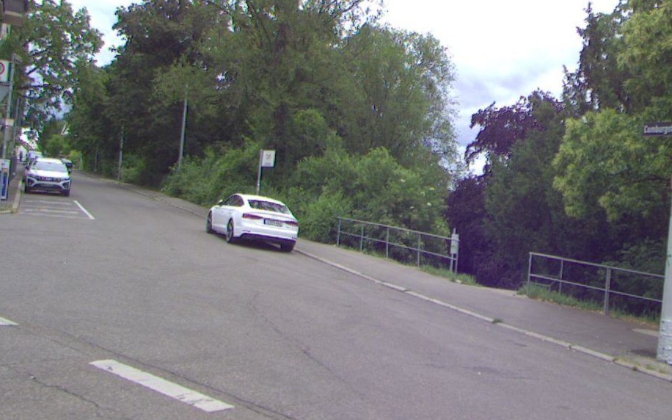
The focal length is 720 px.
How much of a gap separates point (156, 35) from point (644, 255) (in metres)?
49.4

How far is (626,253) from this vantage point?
1657 centimetres

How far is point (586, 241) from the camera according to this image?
19.9 metres

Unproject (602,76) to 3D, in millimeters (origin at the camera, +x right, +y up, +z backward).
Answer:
(7639, 3705, -19833)

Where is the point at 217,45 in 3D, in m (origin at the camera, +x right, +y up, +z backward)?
(-5.01, 6.97, -33.31)

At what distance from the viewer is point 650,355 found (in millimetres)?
10034

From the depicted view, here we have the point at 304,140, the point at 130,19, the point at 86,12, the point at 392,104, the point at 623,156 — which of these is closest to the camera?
the point at 623,156

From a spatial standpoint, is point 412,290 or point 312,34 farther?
point 312,34

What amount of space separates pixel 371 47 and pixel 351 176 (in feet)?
52.9

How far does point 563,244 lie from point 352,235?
706cm

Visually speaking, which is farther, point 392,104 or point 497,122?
point 497,122

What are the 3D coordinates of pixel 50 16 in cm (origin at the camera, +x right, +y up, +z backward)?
(-2761, 1850, -7826)

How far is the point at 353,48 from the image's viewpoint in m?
34.7

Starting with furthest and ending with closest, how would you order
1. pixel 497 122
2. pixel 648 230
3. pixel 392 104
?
pixel 497 122 → pixel 392 104 → pixel 648 230

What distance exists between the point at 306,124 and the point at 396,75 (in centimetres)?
710

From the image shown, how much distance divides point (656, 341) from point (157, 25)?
2008 inches

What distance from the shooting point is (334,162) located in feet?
96.5

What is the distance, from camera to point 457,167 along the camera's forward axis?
58667 mm

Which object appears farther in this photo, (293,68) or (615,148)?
(293,68)

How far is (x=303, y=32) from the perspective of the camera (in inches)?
1394

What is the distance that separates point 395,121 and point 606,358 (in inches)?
1161

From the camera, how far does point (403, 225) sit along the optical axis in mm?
24496

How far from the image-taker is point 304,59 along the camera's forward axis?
32.9 metres
